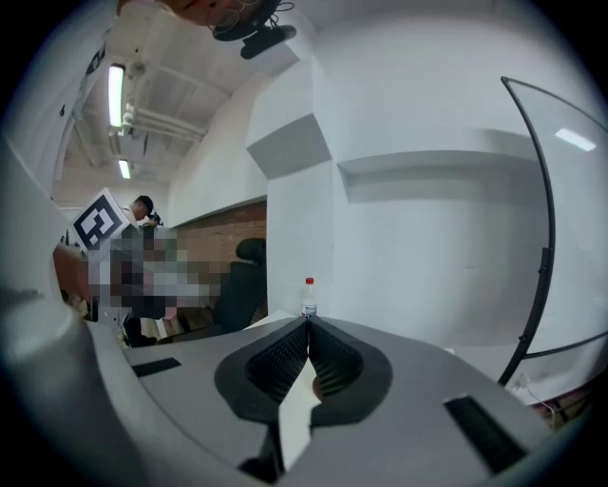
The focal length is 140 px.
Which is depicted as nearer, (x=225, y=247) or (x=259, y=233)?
(x=259, y=233)

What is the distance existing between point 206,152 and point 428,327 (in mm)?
2445

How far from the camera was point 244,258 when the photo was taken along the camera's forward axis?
3.388 ft

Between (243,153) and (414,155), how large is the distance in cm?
108.4

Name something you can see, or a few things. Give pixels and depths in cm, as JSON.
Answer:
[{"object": "bottle", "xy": [309, 297], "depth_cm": 52.7}]

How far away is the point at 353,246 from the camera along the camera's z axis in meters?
0.666

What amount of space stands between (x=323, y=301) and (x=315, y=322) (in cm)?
52.3

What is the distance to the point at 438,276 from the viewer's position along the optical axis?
0.463m

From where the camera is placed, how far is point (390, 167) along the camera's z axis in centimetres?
53.2

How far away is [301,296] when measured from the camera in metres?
0.645

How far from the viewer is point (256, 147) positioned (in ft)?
1.893

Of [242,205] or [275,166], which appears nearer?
[275,166]

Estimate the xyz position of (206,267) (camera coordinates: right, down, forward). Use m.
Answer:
(-1.182, 0.278, 1.482)

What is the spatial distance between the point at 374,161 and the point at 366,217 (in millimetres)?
245

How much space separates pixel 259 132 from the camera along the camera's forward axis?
536mm

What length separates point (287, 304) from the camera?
69.9 centimetres

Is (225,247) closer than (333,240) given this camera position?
No

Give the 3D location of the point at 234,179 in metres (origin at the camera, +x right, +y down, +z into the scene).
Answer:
(-0.570, -0.506, 1.000)
